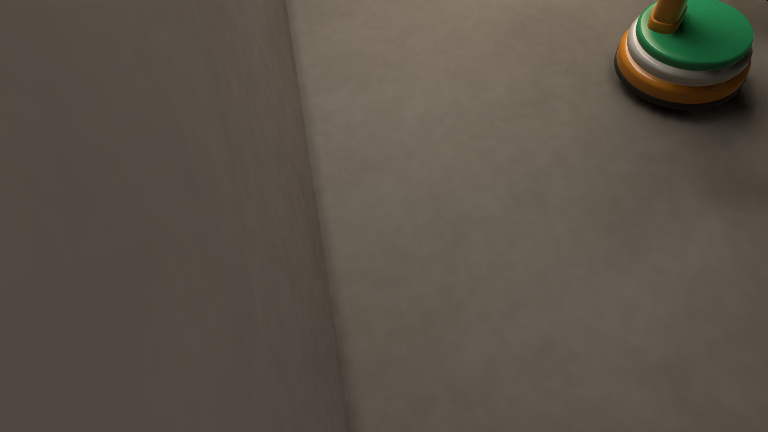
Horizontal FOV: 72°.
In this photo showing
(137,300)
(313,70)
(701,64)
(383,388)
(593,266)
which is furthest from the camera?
(313,70)

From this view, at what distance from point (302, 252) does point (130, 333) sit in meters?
0.862

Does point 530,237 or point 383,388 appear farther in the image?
point 530,237

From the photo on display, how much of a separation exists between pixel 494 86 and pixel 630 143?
0.521m

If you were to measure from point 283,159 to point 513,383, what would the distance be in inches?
32.52

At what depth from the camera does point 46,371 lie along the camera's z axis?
0.284 metres

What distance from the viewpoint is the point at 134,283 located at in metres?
0.403

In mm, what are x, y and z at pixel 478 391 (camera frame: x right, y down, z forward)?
(248, 460, 1383)

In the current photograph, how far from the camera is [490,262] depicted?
5.190 feet

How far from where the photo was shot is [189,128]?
0.618 m

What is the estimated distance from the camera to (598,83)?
6.309ft

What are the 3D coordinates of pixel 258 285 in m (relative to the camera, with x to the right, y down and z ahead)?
(-0.183, 0.101, 0.770)

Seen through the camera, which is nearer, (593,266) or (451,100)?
(593,266)

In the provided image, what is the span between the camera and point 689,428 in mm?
1280

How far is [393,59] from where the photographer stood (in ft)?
6.954

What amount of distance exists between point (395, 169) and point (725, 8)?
1231 mm

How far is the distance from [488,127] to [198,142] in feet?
4.540

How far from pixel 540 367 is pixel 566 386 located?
0.077 meters

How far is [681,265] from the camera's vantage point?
1.508m

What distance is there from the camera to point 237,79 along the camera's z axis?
952 millimetres

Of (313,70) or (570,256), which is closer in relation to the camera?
(570,256)

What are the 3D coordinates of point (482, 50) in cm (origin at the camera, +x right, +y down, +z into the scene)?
(39.0, -65.5, 208.9)

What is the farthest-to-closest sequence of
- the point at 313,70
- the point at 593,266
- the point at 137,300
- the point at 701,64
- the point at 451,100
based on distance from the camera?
the point at 313,70 > the point at 451,100 > the point at 701,64 > the point at 593,266 > the point at 137,300
